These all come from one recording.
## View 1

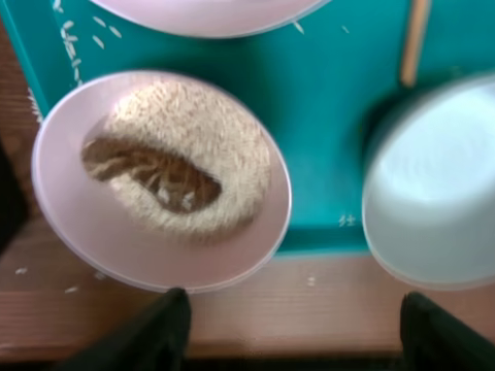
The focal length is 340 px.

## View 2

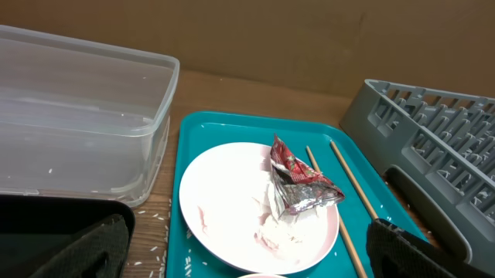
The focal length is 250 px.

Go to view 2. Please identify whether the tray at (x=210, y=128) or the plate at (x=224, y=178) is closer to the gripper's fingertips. plate
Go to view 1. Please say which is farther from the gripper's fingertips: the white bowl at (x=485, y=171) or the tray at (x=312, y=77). white bowl
